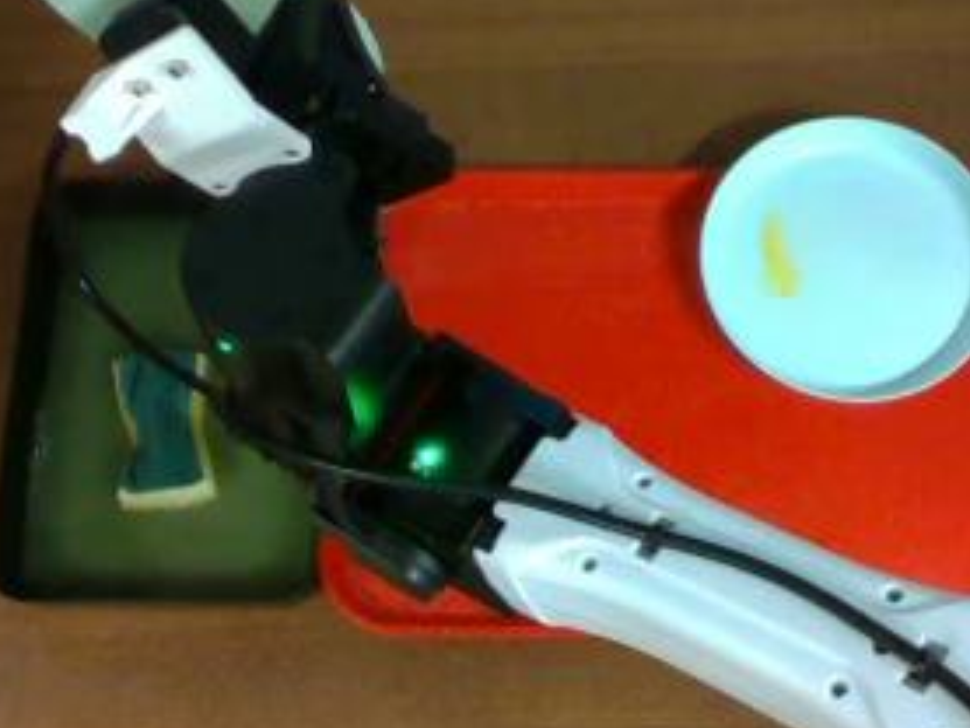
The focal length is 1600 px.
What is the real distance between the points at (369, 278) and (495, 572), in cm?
11.1
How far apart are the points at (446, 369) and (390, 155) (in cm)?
8.5
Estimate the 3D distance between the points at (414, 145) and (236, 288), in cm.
12.5
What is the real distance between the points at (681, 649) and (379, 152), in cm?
22.4
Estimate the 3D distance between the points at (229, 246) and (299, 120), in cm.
9.9
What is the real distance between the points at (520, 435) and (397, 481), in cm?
4.6
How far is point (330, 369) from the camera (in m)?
0.502
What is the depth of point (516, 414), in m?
0.561
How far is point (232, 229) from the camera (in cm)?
51.6
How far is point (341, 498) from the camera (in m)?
0.567
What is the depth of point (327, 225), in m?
0.517
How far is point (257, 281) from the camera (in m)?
0.509
